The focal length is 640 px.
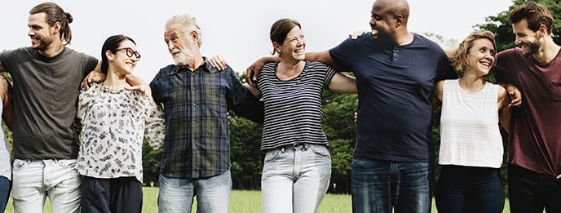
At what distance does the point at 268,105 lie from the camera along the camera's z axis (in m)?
5.24

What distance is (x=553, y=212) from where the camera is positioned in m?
5.35

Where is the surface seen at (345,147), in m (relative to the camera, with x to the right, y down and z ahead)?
(3.93, 2.47, 38.83)

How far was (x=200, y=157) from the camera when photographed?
527 cm

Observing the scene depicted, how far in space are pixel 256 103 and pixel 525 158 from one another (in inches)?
90.6

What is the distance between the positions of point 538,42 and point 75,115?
392 centimetres

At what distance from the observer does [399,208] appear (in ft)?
16.6

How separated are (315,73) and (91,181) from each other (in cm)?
203

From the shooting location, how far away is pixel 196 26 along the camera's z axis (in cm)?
557

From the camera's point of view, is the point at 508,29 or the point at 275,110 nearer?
the point at 275,110

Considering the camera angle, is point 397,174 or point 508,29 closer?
point 397,174

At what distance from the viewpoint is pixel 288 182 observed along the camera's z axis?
201 inches

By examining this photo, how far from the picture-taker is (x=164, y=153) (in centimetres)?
542

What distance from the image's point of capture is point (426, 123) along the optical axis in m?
5.03

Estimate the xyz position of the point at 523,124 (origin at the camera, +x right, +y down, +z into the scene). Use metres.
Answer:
(2.03, 0.15, 5.38)

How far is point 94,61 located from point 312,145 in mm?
2059

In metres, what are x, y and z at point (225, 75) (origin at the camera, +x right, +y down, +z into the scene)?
(-0.48, -0.27, 5.52)

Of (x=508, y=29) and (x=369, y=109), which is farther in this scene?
(x=508, y=29)

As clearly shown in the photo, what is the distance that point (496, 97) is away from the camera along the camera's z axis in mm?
5116

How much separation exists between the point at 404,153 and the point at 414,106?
37 cm

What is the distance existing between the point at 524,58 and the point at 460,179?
1238mm
